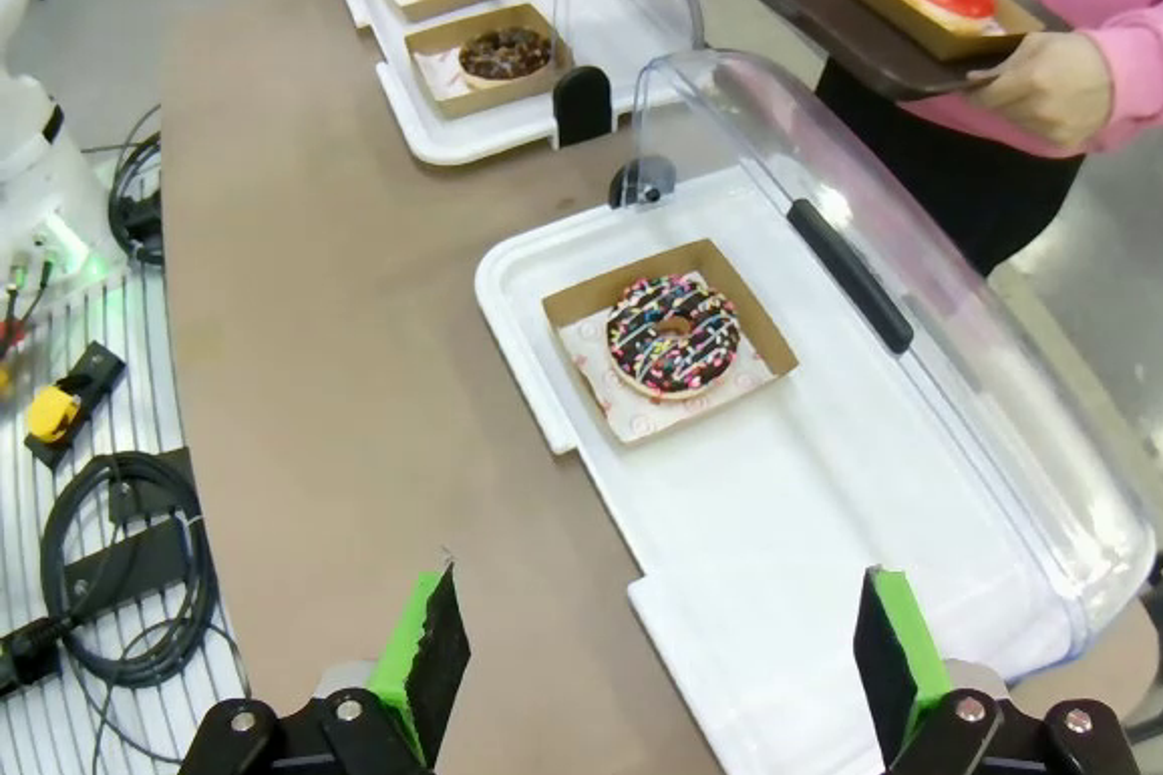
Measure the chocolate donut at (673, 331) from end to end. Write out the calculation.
True size ≈ 9.2 cm
Edges: (606, 337), (739, 337)
Size in pixels = 739 - 606 = 133 px
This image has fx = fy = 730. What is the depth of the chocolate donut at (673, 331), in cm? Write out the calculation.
Distance from the camera = focal length * true size / size in pixels = 730 * 9.2 / 133 = 50.5 cm
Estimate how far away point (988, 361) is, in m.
0.325
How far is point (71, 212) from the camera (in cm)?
66.6
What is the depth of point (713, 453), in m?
0.499
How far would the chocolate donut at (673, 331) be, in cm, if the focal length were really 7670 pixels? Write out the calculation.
Distance from the camera = focal length * true size / size in pixels = 7670 * 9.2 / 133 = 530.6 cm
